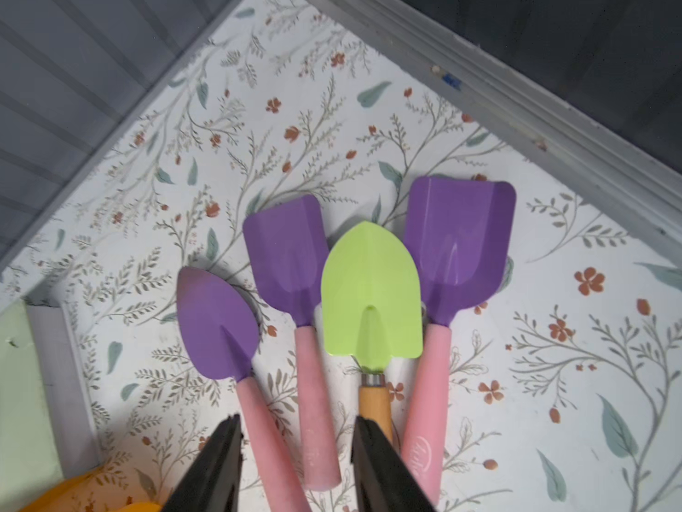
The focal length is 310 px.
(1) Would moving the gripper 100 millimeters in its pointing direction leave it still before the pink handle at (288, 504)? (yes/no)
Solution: No
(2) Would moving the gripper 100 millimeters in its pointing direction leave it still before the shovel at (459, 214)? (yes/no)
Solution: Yes
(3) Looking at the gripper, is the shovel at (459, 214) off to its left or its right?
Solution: Right
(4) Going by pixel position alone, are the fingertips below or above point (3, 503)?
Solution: Above
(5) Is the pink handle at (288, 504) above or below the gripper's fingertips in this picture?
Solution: Below
